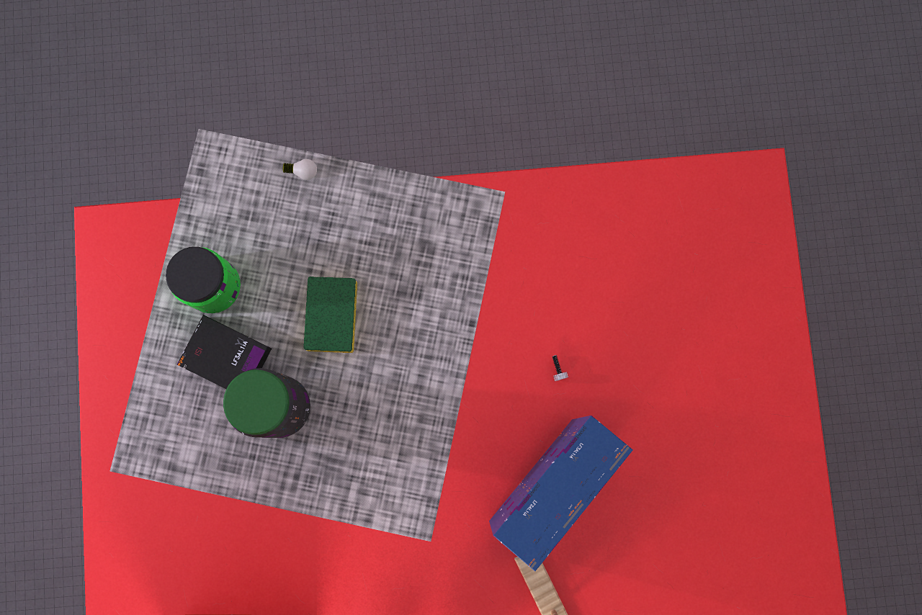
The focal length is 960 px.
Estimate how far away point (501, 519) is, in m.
1.101
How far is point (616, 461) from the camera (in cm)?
105.8
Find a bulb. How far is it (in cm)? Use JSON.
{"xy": [302, 168], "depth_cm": 128.3}
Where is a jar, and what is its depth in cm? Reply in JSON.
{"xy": [266, 404], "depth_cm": 111.6}
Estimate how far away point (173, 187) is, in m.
2.132
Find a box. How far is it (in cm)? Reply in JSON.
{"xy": [558, 490], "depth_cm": 105.5}
